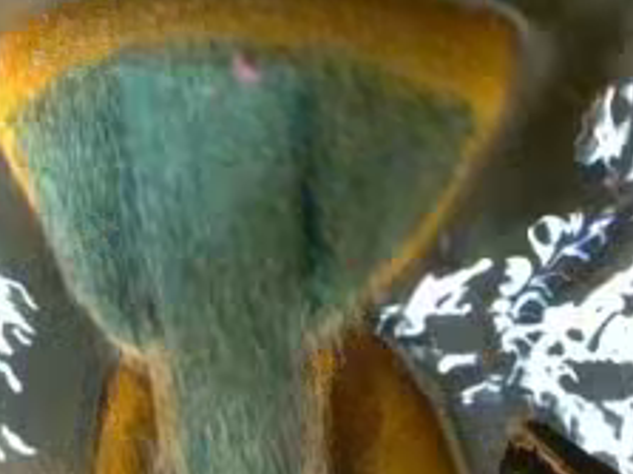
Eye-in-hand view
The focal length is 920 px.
From where this photo was taken, how far away is the yellow-and-green sponge at (254, 217) in centimeters? Answer: 8.3
Between the spot at (225, 282) and the yellow-and-green sponge at (254, 217), what's the distance in centimeters? Answer: 0.7
what is distance of the spot at (191, 194) to the camera
(Unit: centimeters) Answer: 8.2
How far does the spot at (225, 282) lie from the point of view of this shot in centimeters? Answer: 8.6
What depth would a depth sensor at the camera report for the spot at (188, 202) in centimeters? Answer: 8.3
